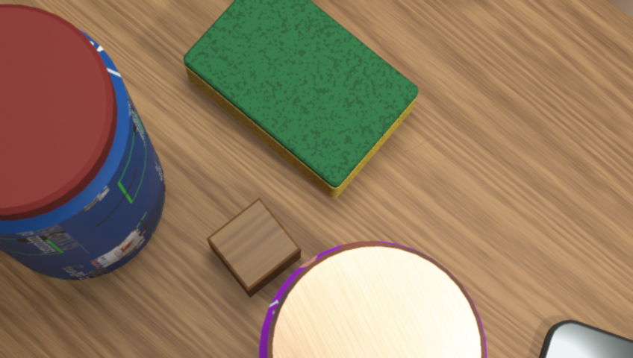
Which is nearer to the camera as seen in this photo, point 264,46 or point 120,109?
point 120,109

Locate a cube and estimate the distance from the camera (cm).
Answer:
(254, 247), 53.4 cm

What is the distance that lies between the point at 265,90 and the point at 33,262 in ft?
0.410

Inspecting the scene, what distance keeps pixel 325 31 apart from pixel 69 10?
125 mm

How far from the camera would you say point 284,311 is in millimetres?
443

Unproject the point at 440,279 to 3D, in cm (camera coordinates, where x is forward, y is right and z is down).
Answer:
(44.7, 4.5, 3.6)

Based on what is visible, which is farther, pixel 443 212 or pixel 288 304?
pixel 443 212

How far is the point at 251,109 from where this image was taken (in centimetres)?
54.4

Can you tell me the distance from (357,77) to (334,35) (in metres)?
0.022

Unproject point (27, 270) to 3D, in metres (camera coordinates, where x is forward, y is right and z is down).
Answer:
(0.559, -0.131, 0.041)

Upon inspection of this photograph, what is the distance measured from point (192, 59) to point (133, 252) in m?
0.089

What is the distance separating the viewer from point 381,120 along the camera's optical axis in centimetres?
54.4

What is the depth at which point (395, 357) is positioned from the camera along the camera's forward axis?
441 millimetres

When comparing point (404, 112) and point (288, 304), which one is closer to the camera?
point (288, 304)

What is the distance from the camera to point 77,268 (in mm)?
519

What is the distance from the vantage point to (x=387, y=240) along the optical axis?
0.565m

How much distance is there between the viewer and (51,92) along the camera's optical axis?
41.7cm

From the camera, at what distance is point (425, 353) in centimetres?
44.1
